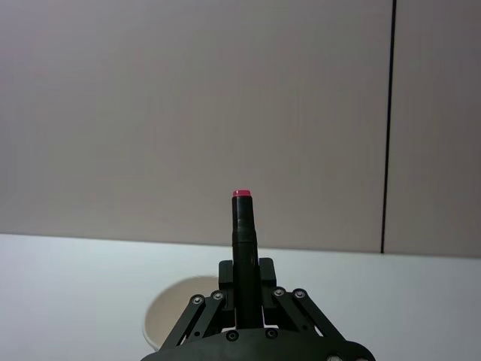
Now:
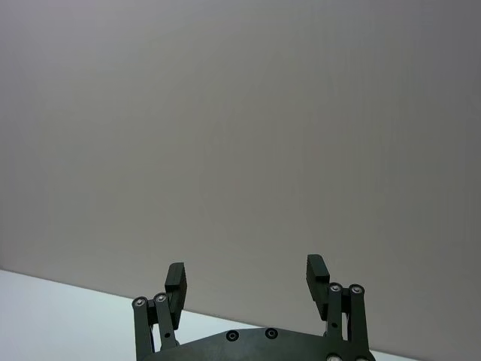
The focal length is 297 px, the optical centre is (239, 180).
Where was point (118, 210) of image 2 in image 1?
[67, 162]
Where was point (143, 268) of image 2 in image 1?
[101, 209]
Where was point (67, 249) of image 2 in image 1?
[25, 203]
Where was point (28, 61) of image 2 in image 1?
out of view
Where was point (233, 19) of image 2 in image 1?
out of view
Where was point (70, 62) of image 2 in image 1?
out of view
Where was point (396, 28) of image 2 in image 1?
out of view
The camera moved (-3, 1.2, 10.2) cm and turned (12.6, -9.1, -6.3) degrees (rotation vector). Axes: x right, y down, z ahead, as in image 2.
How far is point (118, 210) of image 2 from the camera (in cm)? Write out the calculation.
In image 1: (67, 162)
Lens distortion: small
Without the rotation = (67, 162) rotated by (-12.6, 9.1, 6.3) degrees = (124, 212)
Parallax in x = 124 - 118 = 6 px, too small to triangulate
Depth ≈ 51.7 cm
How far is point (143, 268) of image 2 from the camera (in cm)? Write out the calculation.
In image 1: (101, 209)
Lens distortion: small
Without the rotation = (101, 209) rotated by (-12.6, 9.1, 6.3) degrees = (145, 261)
Parallax in y = 261 - 268 = -7 px, too small to triangulate
Depth ≈ 52.4 cm
